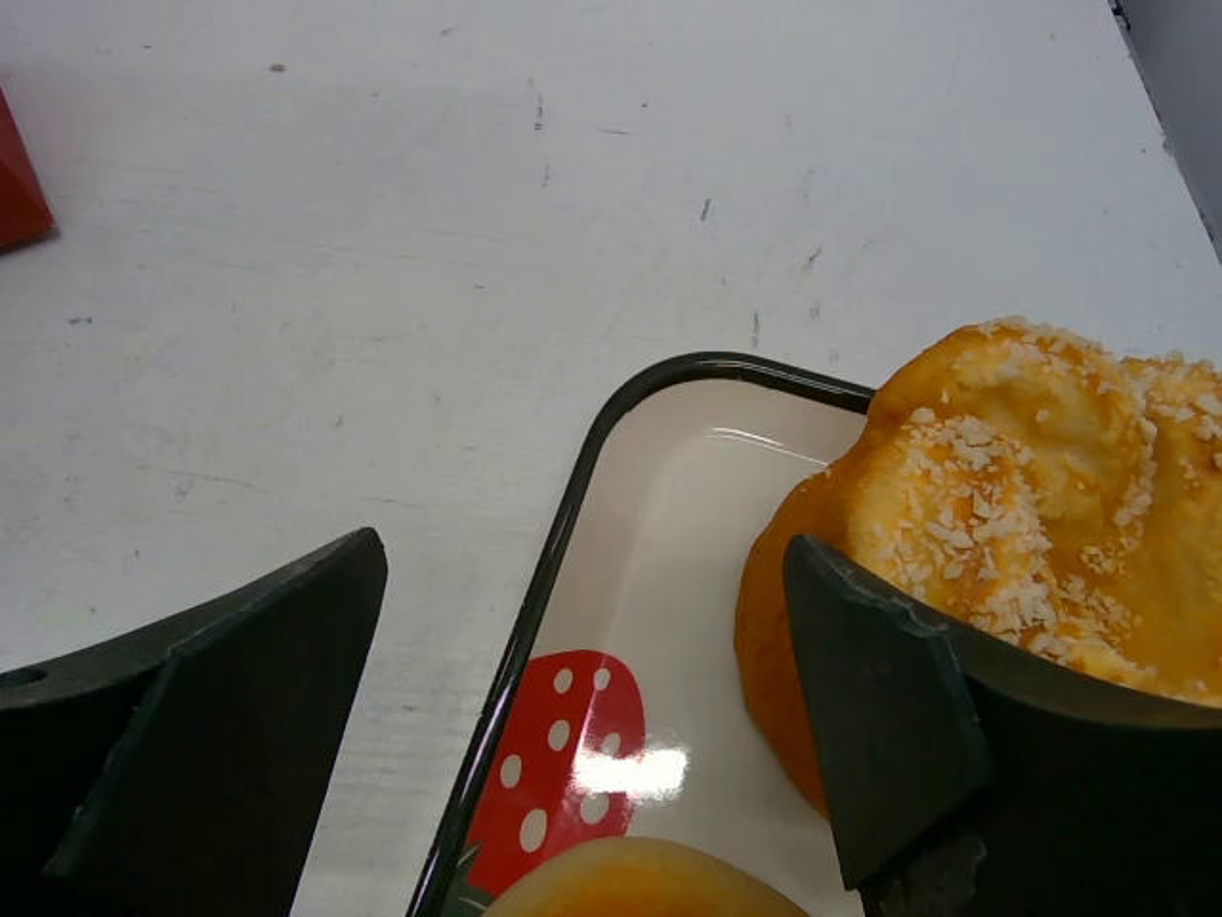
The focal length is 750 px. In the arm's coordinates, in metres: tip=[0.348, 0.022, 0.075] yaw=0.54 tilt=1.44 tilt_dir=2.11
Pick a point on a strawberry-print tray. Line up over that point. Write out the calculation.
Strawberry-print tray: at (556, 575)
Where the gripper would land: (573, 643)
Gap right in the picture ≈ -0.005 m
Gap up in the picture ≈ 0.016 m
Picture right, in the arm's axes = (cos(yaw), sin(yaw)) = (cos(0.54), sin(0.54)) = (0.858, 0.514)
Picture up, in the arm's axes = (-sin(yaw), cos(yaw)) = (-0.514, 0.858)
Move = gap right × picture right + gap up × picture up = -0.005 × (0.858, 0.514) + 0.016 × (-0.514, 0.858) = (-0.013, 0.011) m
New position = tip + move = (0.348, 0.022) + (-0.013, 0.011) = (0.335, 0.033) m
Length of the move = √((-0.013)² + 0.011²) = 0.017 m
Already lined up (within 0.02 m)? 0.017 < 0.02, so yes
